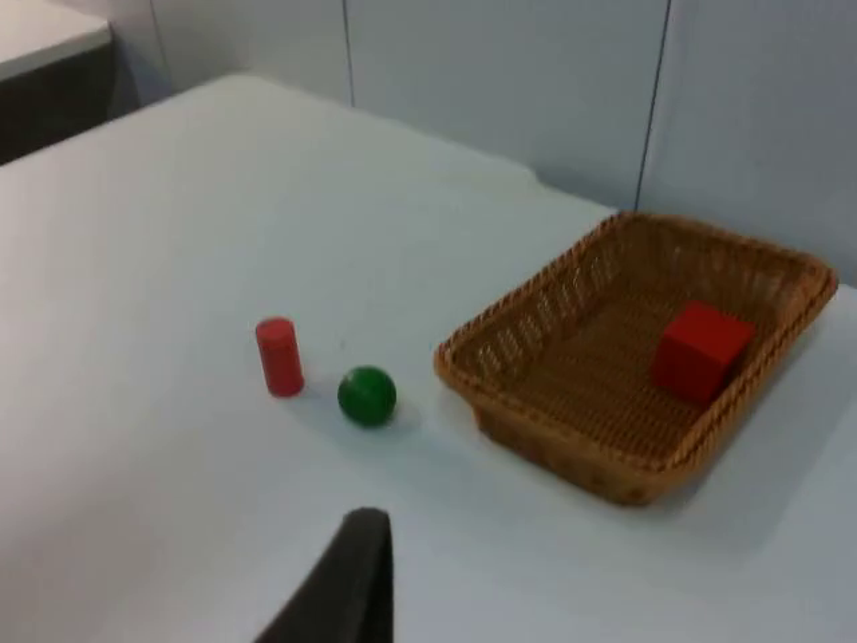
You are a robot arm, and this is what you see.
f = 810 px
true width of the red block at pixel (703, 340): 4.8 centimeters
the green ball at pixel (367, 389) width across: 4.2 centimeters
